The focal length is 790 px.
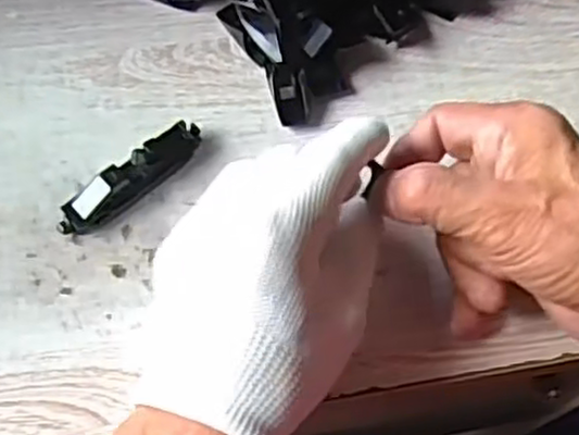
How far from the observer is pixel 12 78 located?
40.9cm

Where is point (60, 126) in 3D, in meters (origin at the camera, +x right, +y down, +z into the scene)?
(-0.117, -0.046, 0.399)

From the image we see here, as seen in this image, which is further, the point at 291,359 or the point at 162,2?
the point at 162,2

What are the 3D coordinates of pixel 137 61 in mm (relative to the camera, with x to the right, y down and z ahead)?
(-82, -84, 421)

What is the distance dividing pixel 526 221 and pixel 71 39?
0.261 metres

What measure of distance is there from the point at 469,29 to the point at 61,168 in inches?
9.32

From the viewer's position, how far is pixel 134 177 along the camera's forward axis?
0.379 metres

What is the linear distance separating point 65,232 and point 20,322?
4.7 centimetres

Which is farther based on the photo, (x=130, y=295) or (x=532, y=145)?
(x=130, y=295)

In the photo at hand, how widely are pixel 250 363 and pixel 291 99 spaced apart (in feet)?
0.570

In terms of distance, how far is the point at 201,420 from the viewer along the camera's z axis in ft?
0.938

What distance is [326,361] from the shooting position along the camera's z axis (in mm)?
306

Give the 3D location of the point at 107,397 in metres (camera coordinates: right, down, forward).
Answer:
(-0.080, 0.079, 0.341)

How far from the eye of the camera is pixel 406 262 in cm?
38.2

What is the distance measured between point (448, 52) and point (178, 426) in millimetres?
259

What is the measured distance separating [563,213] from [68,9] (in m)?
0.286

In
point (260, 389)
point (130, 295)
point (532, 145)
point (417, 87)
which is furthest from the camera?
point (417, 87)

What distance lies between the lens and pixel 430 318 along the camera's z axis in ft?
1.231

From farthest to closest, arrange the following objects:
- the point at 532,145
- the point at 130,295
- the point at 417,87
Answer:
the point at 417,87, the point at 130,295, the point at 532,145

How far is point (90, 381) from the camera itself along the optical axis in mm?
344

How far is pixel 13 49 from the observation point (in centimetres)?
41.8

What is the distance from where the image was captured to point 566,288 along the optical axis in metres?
0.303

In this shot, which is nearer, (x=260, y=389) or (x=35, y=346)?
(x=260, y=389)
